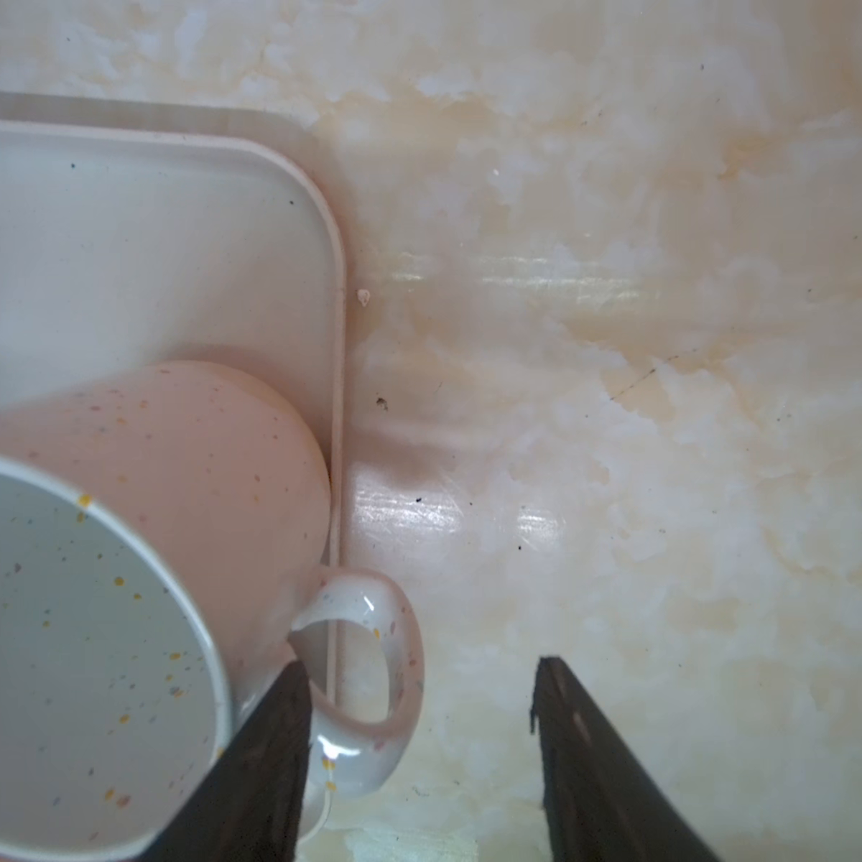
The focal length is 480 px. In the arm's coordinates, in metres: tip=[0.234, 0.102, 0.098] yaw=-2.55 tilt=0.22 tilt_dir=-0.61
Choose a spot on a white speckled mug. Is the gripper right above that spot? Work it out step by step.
White speckled mug: pixel (24, 634)
Going straight down, the gripper lands at: (435, 491)
Error right in the picture: about -0.104 m
Error up in the picture: about -0.012 m
Picture right, in the arm's axes = (cos(yaw), sin(yaw)) = (cos(-2.55), sin(-2.55)) = (-0.830, -0.558)
Picture up, in the arm's axes = (-sin(yaw), cos(yaw)) = (0.558, -0.830)
Move = error right * picture right + error up * picture up = -0.104 * (-0.830, -0.558) + (-0.012) * (0.558, -0.830) = (0.080, 0.068) m
New position = tip + move = (0.234, 0.102) + (0.080, 0.068) = (0.314, 0.170) m
Distance to move = sqrt(0.080^2 + 0.068^2) = 0.105 m
Lined up (within 0.02 m)? 0.105 >= 0.02, so no
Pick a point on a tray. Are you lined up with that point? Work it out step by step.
Tray: pixel (333, 299)
Going straight down, the gripper lands at: (435, 491)
Error right in the picture: about -0.034 m
Error up in the picture: about 0.065 m
Picture right, in the arm's axes = (cos(yaw), sin(yaw)) = (cos(-2.55), sin(-2.55)) = (-0.830, -0.558)
Picture up, in the arm's axes = (-sin(yaw), cos(yaw)) = (0.558, -0.830)
Move = error right * picture right + error up * picture up = -0.034 * (-0.830, -0.558) + 0.065 * (0.558, -0.830) = (0.064, -0.035) m
New position = tip + move = (0.234, 0.102) + (0.064, -0.035) = (0.298, 0.067) m
Distance to move = sqrt(0.064^2 + (-0.035)^2) = 0.073 m
Lined up (within 0.02 m)? 0.073 >= 0.02, so no
